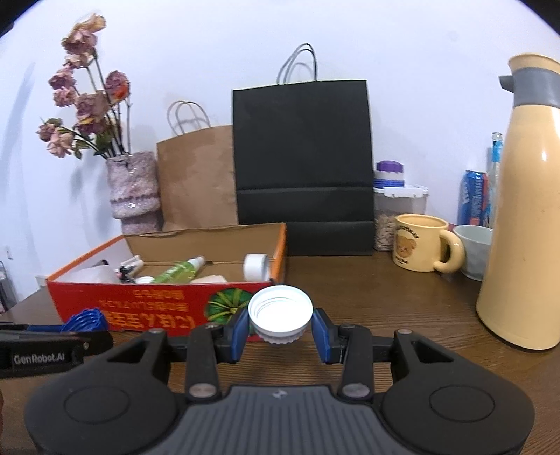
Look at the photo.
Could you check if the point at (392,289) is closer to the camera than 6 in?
No
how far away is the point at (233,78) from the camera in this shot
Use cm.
Roughly 50 cm
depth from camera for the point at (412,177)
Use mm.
Roughly 524 mm
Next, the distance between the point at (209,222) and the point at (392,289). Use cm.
Roughly 39 cm
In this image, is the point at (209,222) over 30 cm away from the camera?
Yes
